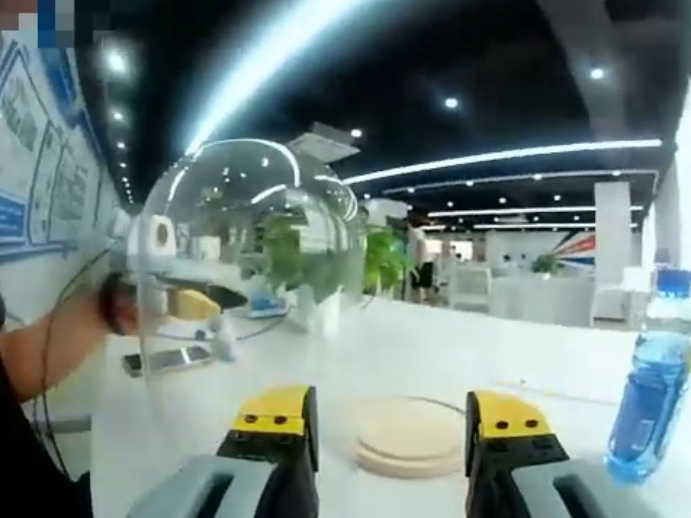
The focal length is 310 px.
Q: Tell me whether the spot at 550,301 is closer to the camera than the spot at 437,42. (Y/N)
A: Y.
Q: Which is closer: the spot at 611,180, the spot at 598,77?
A: The spot at 598,77.
Q: Roughly how far is the spot at 147,166 from the spot at 598,77 in the actual scene?
A: 684 cm.
Q: Is the spot at 243,433 or is the spot at 311,131 the farther one from the camera?
A: The spot at 311,131.
